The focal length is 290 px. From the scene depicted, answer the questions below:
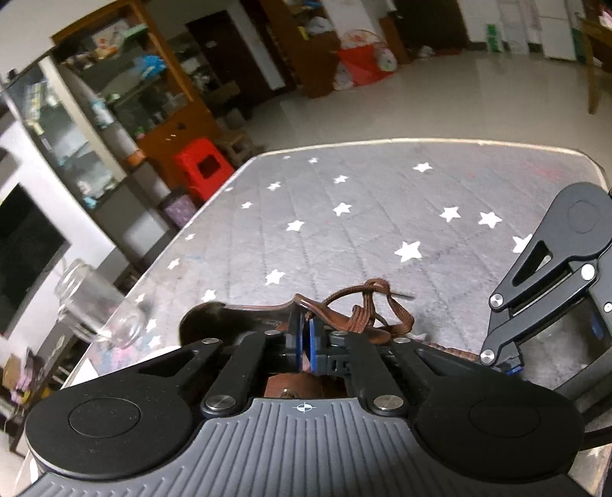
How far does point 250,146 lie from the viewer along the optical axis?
2493 millimetres

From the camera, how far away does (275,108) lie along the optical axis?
12.546 feet

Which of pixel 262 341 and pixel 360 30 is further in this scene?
pixel 360 30

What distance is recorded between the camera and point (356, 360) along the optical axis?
3.18 inches

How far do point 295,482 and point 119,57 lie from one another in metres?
2.93

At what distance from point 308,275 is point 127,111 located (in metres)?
2.50

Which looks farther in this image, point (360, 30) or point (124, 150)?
point (360, 30)

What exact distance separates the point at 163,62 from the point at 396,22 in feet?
10.11

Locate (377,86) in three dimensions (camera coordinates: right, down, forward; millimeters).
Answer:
(861, -2007, 2906)

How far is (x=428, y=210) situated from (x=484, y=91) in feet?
8.58

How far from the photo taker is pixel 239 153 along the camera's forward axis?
2.41 meters

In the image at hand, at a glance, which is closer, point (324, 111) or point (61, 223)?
point (61, 223)

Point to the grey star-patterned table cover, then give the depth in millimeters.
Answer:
(383, 214), 310 millimeters

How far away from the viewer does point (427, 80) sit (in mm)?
2510

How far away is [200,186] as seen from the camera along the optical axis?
2.11 meters

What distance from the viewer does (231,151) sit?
2315 millimetres

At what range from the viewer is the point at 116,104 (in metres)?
1.72

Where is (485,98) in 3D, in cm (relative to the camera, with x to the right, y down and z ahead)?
(153.2, -133.3, 180.1)
